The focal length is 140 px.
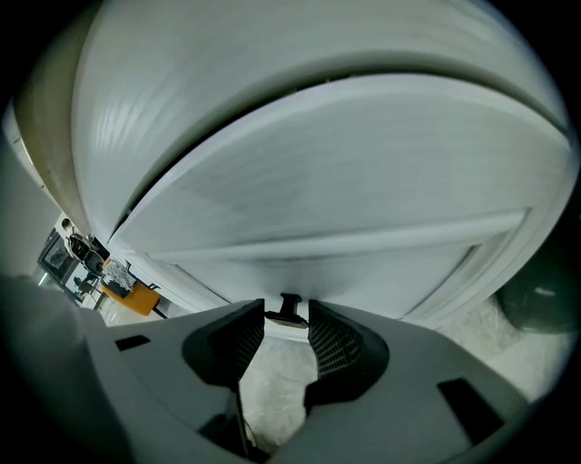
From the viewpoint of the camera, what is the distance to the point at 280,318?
9.4 centimetres
